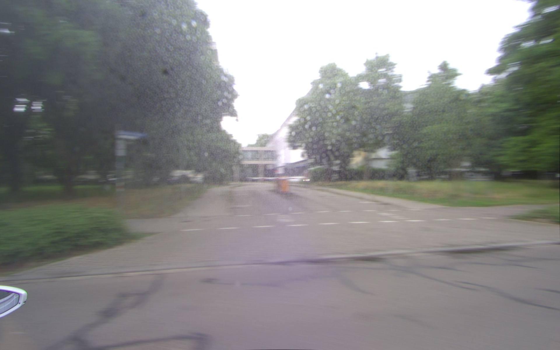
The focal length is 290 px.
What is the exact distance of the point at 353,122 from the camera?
998 inches

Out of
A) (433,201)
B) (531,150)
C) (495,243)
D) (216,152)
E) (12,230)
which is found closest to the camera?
(12,230)

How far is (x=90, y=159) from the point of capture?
96.3 ft

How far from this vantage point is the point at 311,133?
1189 inches

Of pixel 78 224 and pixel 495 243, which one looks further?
pixel 495 243

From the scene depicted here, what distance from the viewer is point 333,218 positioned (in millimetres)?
9749

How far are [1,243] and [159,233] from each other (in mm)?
3134

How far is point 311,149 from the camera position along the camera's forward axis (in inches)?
1238

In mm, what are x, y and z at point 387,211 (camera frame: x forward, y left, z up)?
(11600, -4340, -1208)

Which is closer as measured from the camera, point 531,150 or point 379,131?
point 531,150

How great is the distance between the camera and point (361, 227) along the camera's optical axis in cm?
838

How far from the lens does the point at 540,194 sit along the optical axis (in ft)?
52.0

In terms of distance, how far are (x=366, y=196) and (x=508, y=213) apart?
314 inches

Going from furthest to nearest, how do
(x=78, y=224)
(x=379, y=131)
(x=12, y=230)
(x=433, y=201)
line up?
(x=379, y=131)
(x=433, y=201)
(x=78, y=224)
(x=12, y=230)

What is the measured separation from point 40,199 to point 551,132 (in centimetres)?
2978

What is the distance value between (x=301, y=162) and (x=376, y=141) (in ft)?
100

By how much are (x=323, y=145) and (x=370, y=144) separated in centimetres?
788

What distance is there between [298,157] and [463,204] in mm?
43528

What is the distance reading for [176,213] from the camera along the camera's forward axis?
10979 millimetres

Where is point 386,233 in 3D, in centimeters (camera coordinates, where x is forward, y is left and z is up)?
(747, -277, -134)

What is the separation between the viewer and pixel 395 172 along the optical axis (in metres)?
38.7

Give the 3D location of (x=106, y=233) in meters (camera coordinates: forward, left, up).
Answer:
(6.34, 3.85, -1.13)

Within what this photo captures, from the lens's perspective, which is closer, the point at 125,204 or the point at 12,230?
the point at 12,230
